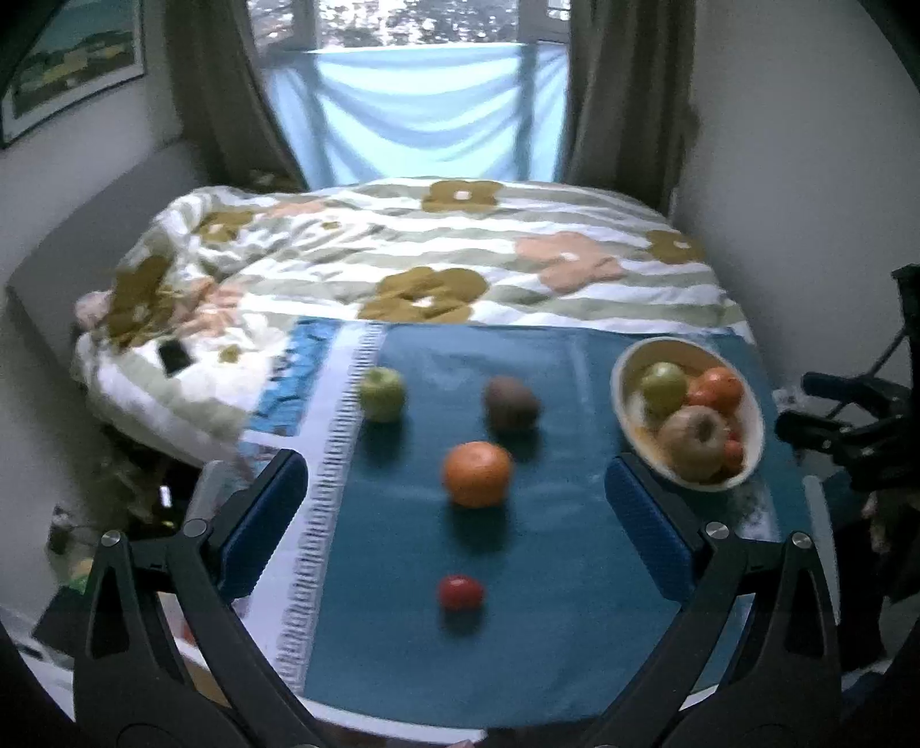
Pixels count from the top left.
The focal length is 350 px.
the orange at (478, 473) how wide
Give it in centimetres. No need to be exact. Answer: 6 cm
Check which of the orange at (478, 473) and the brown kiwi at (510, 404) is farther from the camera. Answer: the brown kiwi
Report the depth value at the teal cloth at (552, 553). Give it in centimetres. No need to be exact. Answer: 25 cm
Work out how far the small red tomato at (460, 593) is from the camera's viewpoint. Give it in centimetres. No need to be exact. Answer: 21 cm
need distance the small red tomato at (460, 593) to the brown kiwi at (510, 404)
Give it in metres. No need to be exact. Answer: 0.17 m
